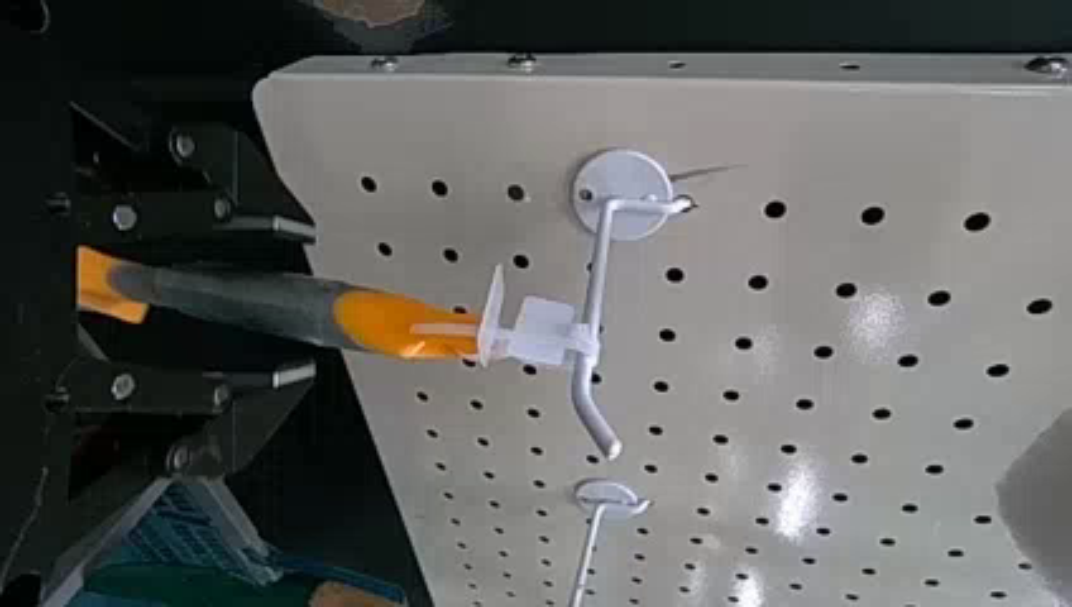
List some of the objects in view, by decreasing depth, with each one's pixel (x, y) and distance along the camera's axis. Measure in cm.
1. white pegboard hook: [615, 502]; 29.1 cm
2. white metal pegboard: [820, 378]; 21.4 cm
3. white pegboard hook: [618, 193]; 18.3 cm
4. white plastic clip: [544, 332]; 12.7 cm

